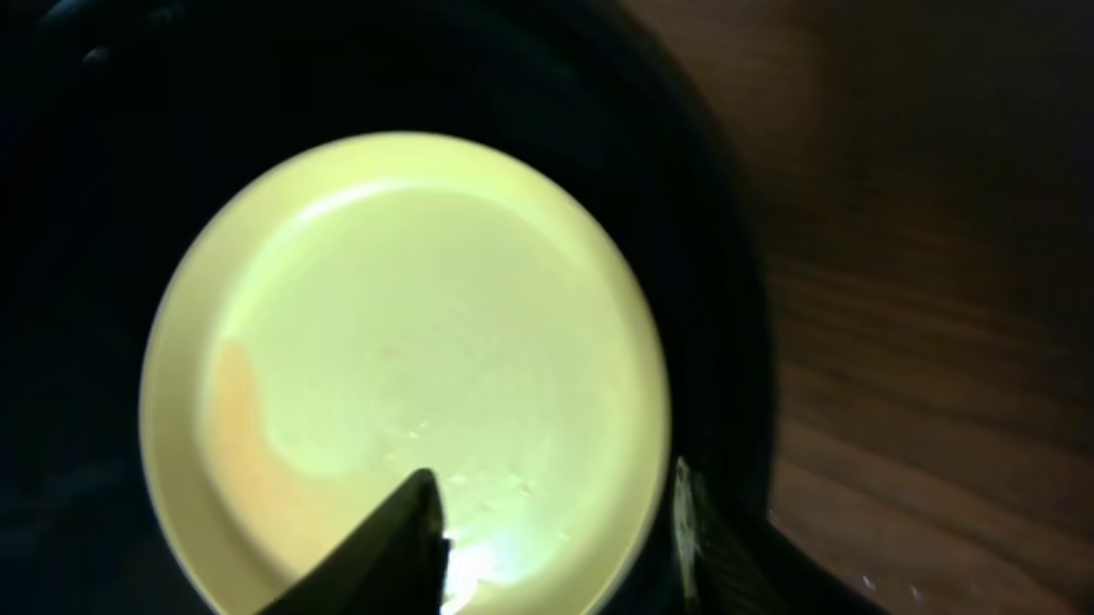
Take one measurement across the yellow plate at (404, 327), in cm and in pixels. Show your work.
True size ≈ 19.2 cm
Opposite edges: (144, 374), (664, 374)
Size in the image = 664 - 144 = 520 px
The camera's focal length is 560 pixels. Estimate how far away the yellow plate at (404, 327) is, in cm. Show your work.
Depth = focal length * true size / size in the image = 560 * 19.2 / 520 = 20.7 cm
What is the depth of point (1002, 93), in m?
0.185
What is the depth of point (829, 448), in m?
0.184
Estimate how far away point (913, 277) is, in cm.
18.4
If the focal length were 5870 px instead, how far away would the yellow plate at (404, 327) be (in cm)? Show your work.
Depth = focal length * true size / size in the image = 5870 * 19.2 / 520 = 216.7 cm
